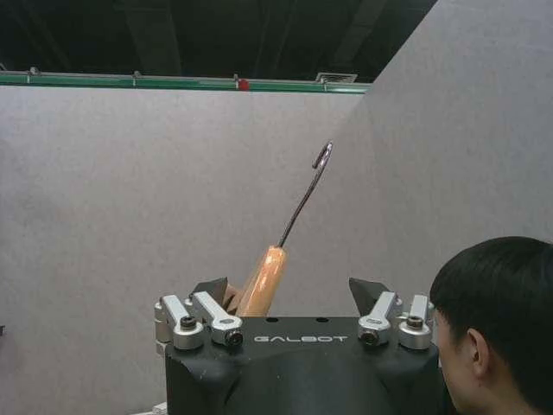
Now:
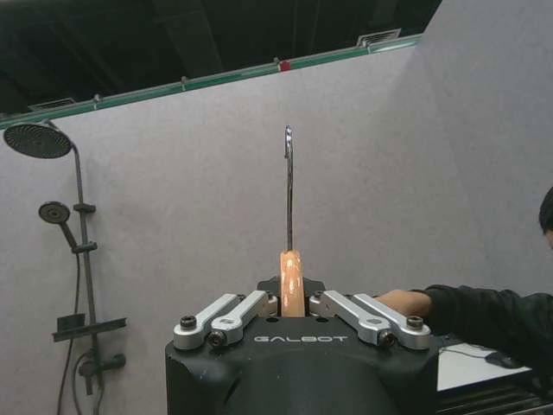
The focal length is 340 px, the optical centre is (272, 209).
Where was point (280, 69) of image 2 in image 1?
[237, 87]
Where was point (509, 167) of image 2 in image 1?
[425, 226]
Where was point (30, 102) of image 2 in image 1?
out of view
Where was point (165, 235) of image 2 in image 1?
[73, 237]
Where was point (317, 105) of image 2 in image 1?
[262, 131]
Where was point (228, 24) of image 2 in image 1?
[194, 30]
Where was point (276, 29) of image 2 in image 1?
[242, 47]
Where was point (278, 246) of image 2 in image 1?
[197, 267]
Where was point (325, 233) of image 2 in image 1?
[247, 261]
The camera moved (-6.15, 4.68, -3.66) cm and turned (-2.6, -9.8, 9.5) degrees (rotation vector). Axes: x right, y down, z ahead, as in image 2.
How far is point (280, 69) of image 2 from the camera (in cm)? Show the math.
In image 1: (237, 87)
Lens distortion: small
With the camera's turn undone = (237, 87) rotated by (2.6, 9.8, -9.5) degrees = (274, 73)
Parallax in x = 274 - 280 = -6 px, too small to triangulate
Depth by eye ≈ 333.7 cm
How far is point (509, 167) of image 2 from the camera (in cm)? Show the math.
In image 1: (425, 226)
Lens distortion: small
With the camera's turn undone = (425, 226) rotated by (2.6, 9.8, -9.5) degrees = (501, 178)
Parallax in y = 178 - 167 = 11 px
Pixels from centre = 178 - 209 = -31 px
Depth = (focal length · move down - pixels from centre · move ahead) / parallax = (340 · 4.68 - (-31) · (-3.66)) / 11 = (1591.2 - 113.46) / 11 = 1477.74 / 11 = 134.3 cm
